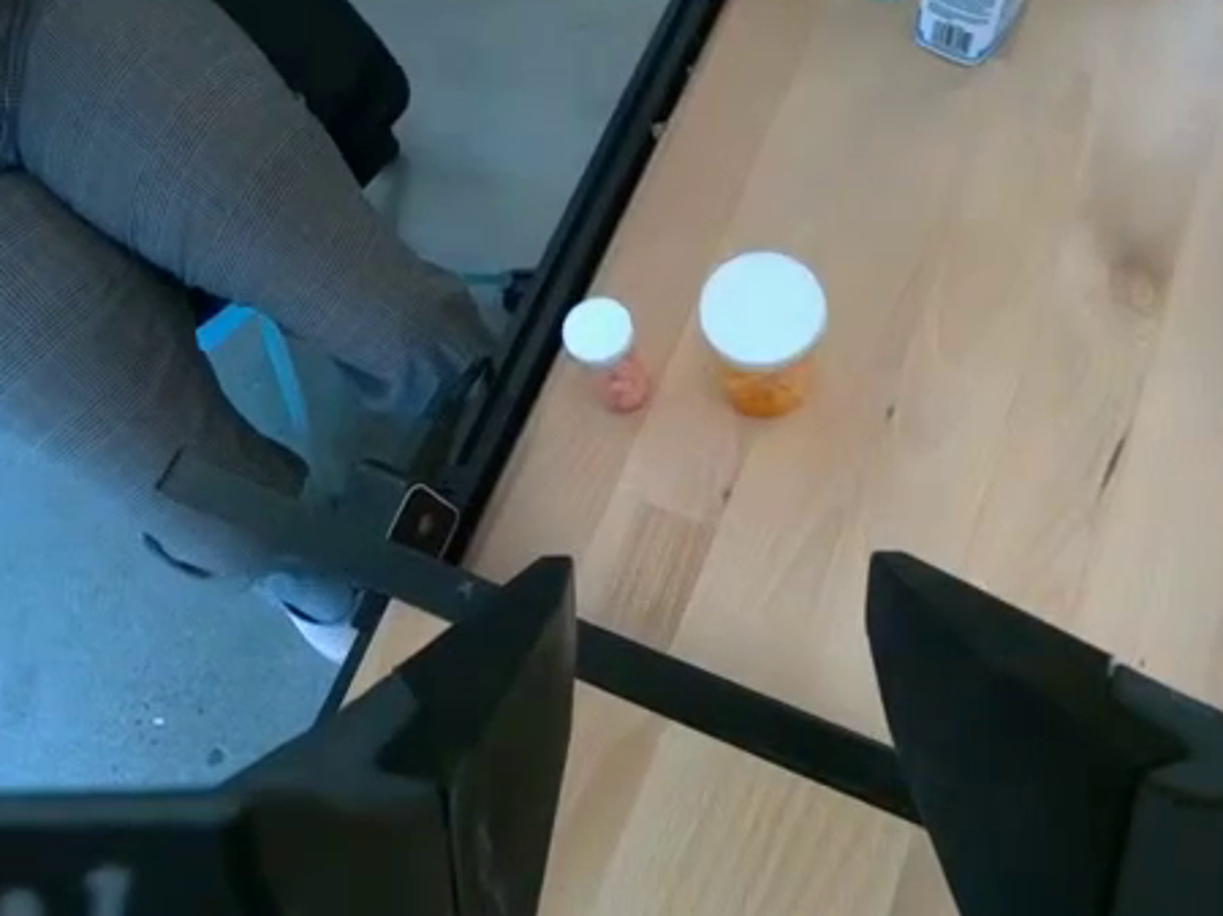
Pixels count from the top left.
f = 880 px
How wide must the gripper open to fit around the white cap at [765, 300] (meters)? 0.044
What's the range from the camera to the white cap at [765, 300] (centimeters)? 31.8
